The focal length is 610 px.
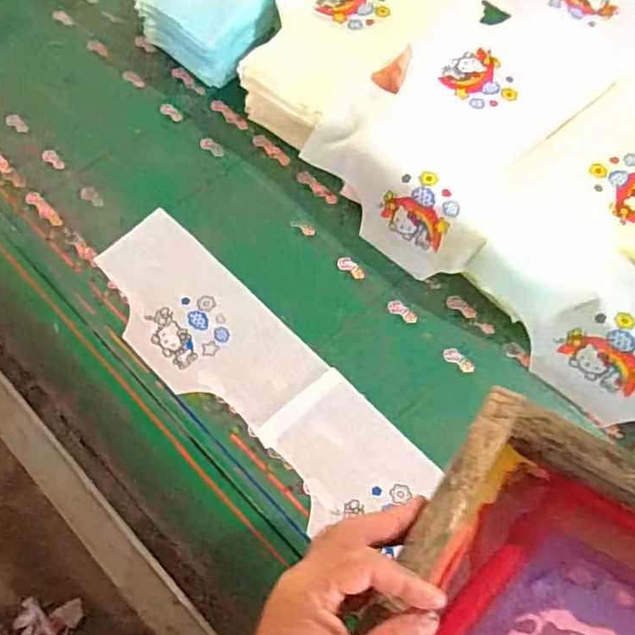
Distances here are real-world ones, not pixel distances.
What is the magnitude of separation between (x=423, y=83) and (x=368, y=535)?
0.512 metres

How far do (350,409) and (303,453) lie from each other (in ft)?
0.209

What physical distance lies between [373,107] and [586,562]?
49.0 centimetres

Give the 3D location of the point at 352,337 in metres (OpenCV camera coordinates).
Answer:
(0.031, 0.024, 0.643)

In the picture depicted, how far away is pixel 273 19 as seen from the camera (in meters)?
0.765

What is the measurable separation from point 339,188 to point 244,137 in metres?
0.136

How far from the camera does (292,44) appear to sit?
73.1 cm

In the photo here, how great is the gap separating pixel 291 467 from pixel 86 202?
0.387 metres

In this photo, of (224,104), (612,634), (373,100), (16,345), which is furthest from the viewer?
(224,104)

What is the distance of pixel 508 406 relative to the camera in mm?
421

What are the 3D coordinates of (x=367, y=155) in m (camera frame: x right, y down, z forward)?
(0.045, -0.165, 0.669)

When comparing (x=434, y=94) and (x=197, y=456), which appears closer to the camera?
(x=197, y=456)

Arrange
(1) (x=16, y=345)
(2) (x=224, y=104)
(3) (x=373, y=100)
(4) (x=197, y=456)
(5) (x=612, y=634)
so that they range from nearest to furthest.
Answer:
(5) (x=612, y=634), (4) (x=197, y=456), (1) (x=16, y=345), (3) (x=373, y=100), (2) (x=224, y=104)

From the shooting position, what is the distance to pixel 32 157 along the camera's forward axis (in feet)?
2.302

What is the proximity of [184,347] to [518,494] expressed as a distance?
345 millimetres

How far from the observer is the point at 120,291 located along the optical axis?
2.082ft

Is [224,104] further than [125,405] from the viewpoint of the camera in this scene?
Yes

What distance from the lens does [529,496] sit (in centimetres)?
42.8

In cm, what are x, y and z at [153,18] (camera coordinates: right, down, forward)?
(-20.5, -35.7, 75.3)

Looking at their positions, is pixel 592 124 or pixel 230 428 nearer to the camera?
pixel 230 428

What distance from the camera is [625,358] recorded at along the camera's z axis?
61.2cm

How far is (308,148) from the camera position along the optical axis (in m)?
0.701

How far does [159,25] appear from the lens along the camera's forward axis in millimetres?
759
